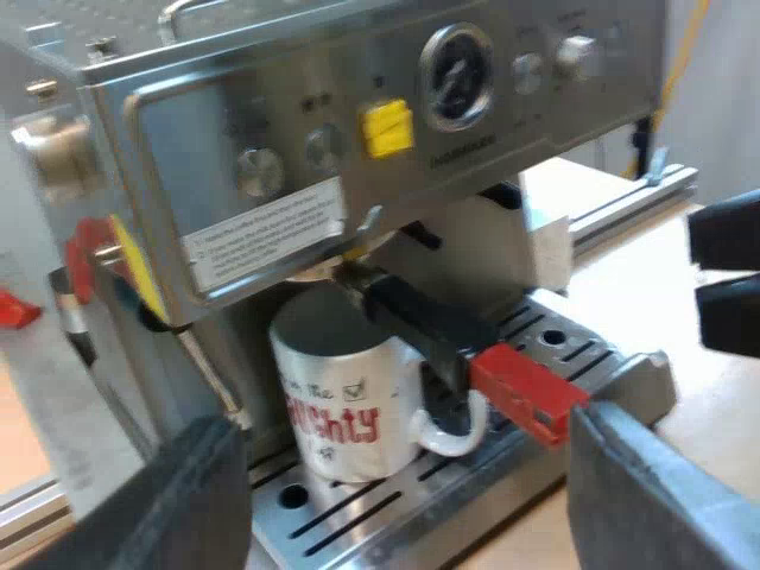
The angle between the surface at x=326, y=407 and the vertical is 4 degrees.
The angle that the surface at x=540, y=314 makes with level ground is 5 degrees.
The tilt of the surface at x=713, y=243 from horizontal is 79 degrees.
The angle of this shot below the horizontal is 31 degrees.
